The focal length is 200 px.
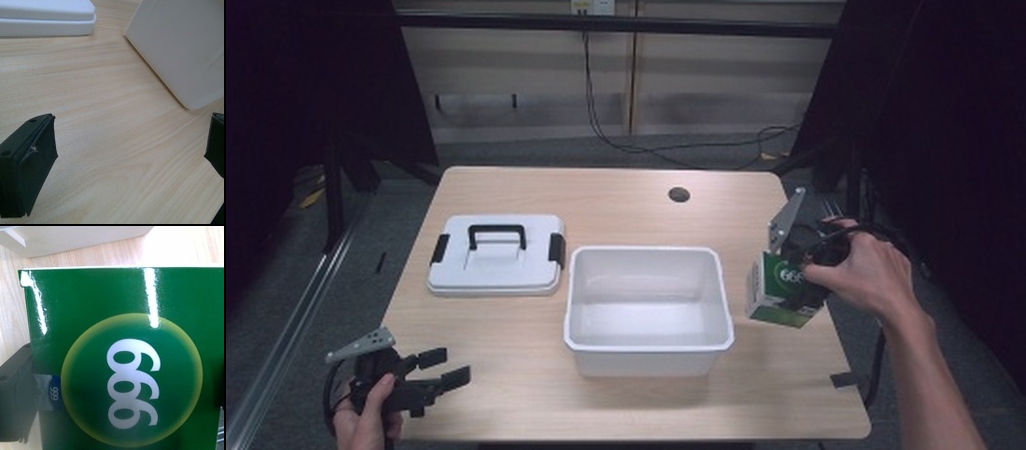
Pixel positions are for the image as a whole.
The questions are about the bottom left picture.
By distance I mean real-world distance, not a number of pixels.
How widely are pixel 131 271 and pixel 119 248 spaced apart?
0.597ft

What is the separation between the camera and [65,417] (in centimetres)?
8.2

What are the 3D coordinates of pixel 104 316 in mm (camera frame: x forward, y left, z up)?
(73, 3, 8)

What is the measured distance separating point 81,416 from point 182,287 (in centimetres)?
6.2

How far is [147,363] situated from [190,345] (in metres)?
0.017

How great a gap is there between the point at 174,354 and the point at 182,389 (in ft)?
0.049

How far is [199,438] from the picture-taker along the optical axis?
85 millimetres

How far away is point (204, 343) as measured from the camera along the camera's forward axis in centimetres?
7.6

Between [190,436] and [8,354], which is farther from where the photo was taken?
[8,354]

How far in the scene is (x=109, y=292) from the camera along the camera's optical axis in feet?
0.233

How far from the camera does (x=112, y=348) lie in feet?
0.247

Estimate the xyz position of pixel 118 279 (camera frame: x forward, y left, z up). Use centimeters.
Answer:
(7.0, -0.2, 2.0)

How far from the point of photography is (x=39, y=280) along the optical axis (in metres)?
0.070

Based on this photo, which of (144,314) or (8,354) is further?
(8,354)

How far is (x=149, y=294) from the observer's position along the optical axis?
0.071m

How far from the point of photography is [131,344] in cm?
7.5

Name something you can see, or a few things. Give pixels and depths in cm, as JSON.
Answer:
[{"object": "glossy green cardboard carton", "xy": [131, 352], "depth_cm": 7.5}]
